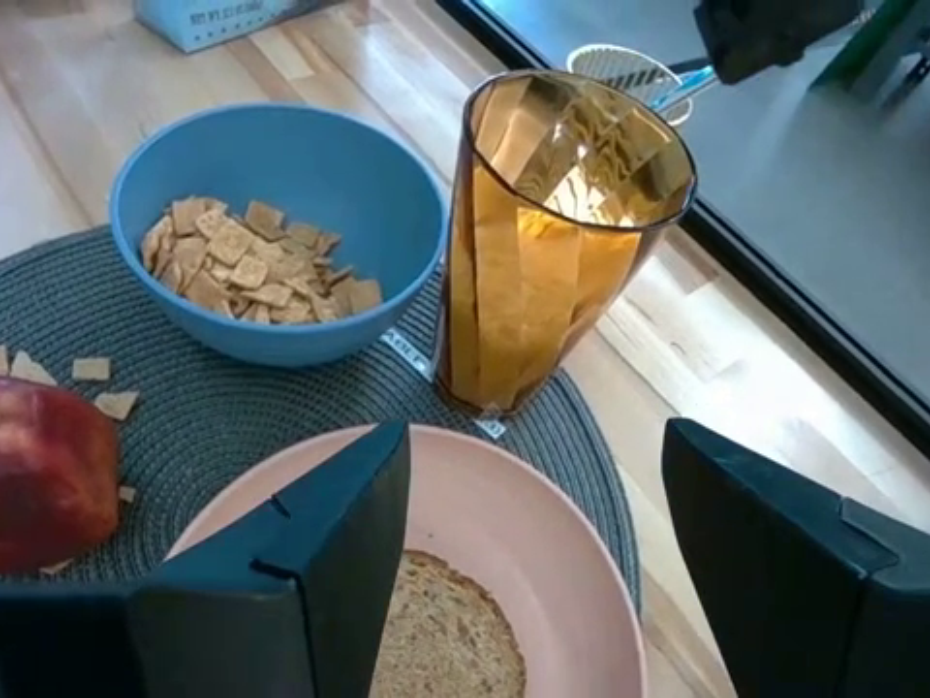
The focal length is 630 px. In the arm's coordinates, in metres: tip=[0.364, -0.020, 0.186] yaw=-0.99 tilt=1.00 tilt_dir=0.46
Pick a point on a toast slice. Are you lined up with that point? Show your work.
Toast slice: at (450, 656)
Going straight down, the gripper lands at: (436, 660)
Error right in the image: about 0.006 m
Error up in the image: about 0.002 m
Image right, in the arm's axes = (cos(yaw), sin(yaw)) = (cos(-0.99), sin(-0.99)) = (0.549, -0.836)
Image up, in the arm's axes = (-sin(yaw), cos(yaw)) = (0.836, 0.549)
Move = error right * image right + error up * image up = 0.006 * (0.549, -0.836) + 0.002 * (0.836, 0.549) = (0.005, -0.004) m
Target = tip + move = (0.364, -0.020) + (0.005, -0.004) = (0.369, -0.024) m
Distance to move = sqrt(0.005^2 + (-0.004)^2) = 0.006 m
Lined up (within 0.02 m)? 0.006 < 0.02, so yes
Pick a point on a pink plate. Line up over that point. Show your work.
Pink plate: at (498, 522)
Going straight down, the gripper lands at: (436, 660)
Error right in the image: about 0.026 m
Error up in the image: about 0.061 m
Image right, in the arm's axes = (cos(yaw), sin(yaw)) = (cos(-0.99), sin(-0.99)) = (0.549, -0.836)
Image up, in the arm's axes = (-sin(yaw), cos(yaw)) = (0.836, 0.549)
Move = error right * image right + error up * image up = 0.026 * (0.549, -0.836) + 0.061 * (0.836, 0.549) = (0.065, 0.012) m
Target = tip + move = (0.364, -0.020) + (0.065, 0.012) = (0.429, -0.008) m
Distance to move = sqrt(0.065^2 + 0.012^2) = 0.066 m
Lined up to begin with (within 0.02 m)? 0.066 >= 0.02, so no
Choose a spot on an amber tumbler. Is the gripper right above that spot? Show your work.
Amber tumbler: at (576, 165)
Going straight down, the gripper lands at: (436, 660)
Error right in the image: about 0.036 m
Error up in the image: about 0.171 m
Image right, in the arm's axes = (cos(yaw), sin(yaw)) = (cos(-0.99), sin(-0.99)) = (0.549, -0.836)
Image up, in the arm's axes = (-sin(yaw), cos(yaw)) = (0.836, 0.549)
Move = error right * image right + error up * image up = 0.036 * (0.549, -0.836) + 0.171 * (0.836, 0.549) = (0.163, 0.064) m
Target = tip + move = (0.364, -0.020) + (0.163, 0.064) = (0.527, 0.044) m
Distance to move = sqrt(0.163^2 + 0.064^2) = 0.175 m
Lined up (within 0.02 m)? 0.175 >= 0.02, so no
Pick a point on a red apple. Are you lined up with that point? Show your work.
Red apple: at (6, 452)
Going straight down, the gripper lands at: (436, 660)
Error right in the image: about -0.150 m
Error up in the image: about 0.041 m
Image right, in the arm's axes = (cos(yaw), sin(yaw)) = (cos(-0.99), sin(-0.99)) = (0.549, -0.836)
Image up, in the arm's axes = (-sin(yaw), cos(yaw)) = (0.836, 0.549)
Move = error right * image right + error up * image up = -0.150 * (0.549, -0.836) + 0.041 * (0.836, 0.549) = (-0.048, 0.148) m
Target = tip + move = (0.364, -0.020) + (-0.048, 0.148) = (0.316, 0.128) m
Distance to move = sqrt((-0.048)^2 + 0.148^2) = 0.156 m
Lined up (within 0.02 m)? 0.156 >= 0.02, so no
